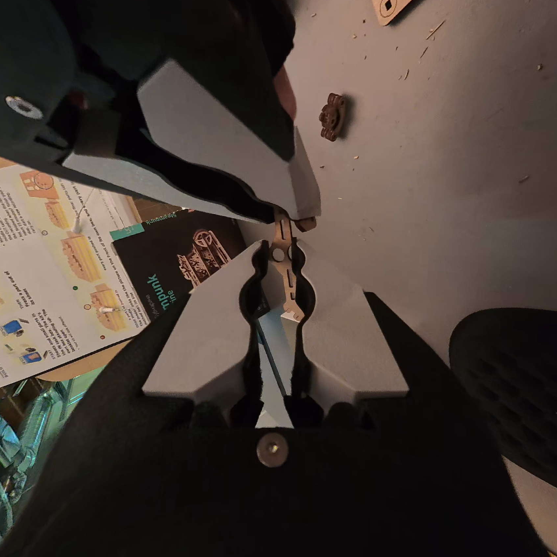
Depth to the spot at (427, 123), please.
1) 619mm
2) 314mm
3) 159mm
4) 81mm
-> 3) 159mm
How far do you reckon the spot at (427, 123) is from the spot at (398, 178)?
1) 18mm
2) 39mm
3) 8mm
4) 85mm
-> 2) 39mm
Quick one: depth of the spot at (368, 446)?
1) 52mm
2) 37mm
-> 1) 52mm
